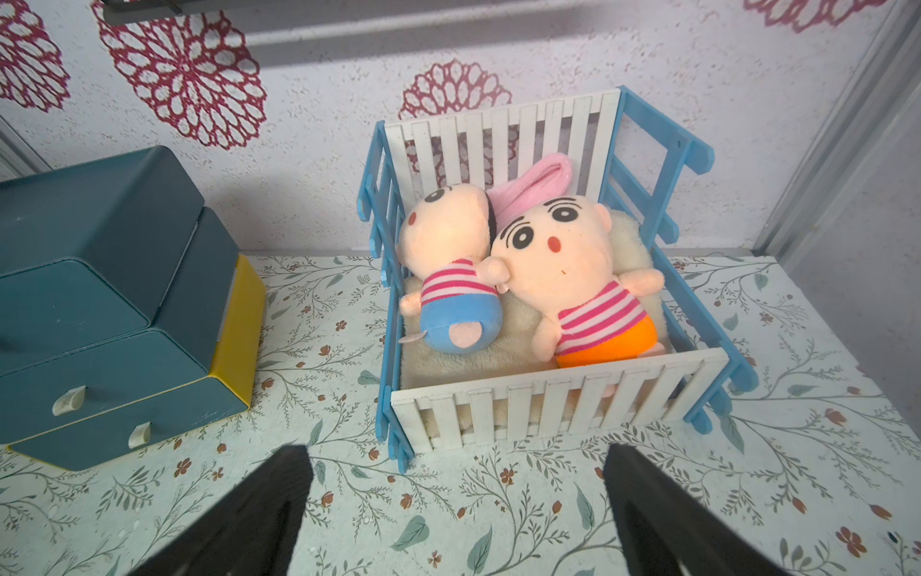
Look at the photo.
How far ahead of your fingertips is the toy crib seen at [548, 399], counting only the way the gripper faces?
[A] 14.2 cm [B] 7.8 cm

A

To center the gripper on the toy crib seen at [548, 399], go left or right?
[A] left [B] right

B

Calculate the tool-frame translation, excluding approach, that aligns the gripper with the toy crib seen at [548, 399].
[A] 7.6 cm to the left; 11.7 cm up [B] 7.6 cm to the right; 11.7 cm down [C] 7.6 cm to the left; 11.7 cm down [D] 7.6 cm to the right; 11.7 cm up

B

